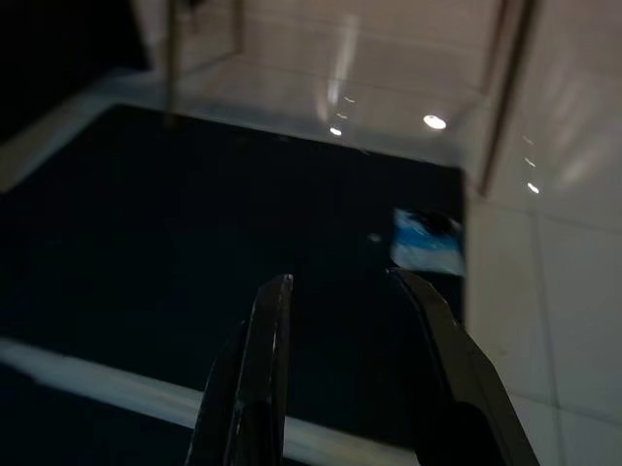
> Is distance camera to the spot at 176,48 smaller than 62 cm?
No
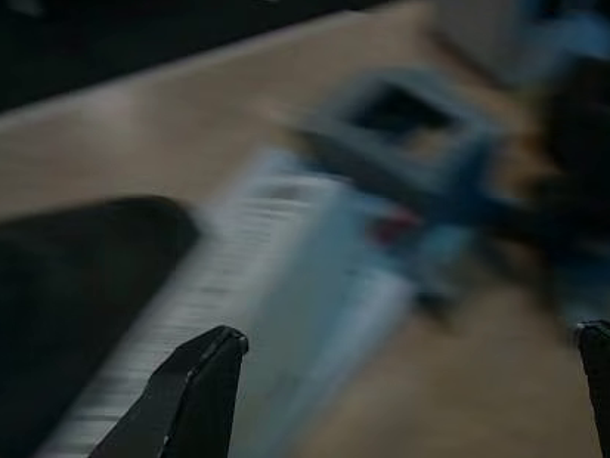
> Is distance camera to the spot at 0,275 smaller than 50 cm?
Yes
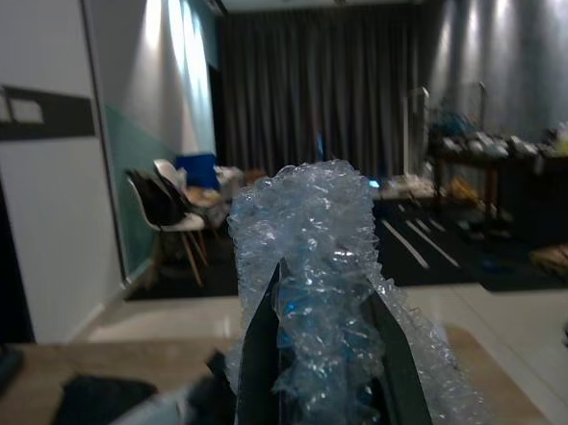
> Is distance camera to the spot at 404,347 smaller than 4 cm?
No
